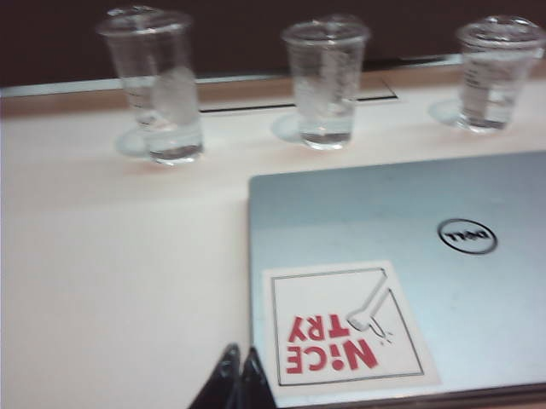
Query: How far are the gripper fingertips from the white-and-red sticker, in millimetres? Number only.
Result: 145
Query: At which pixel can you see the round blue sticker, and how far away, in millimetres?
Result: round blue sticker not visible
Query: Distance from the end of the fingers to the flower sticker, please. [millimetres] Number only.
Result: no flower sticker visible
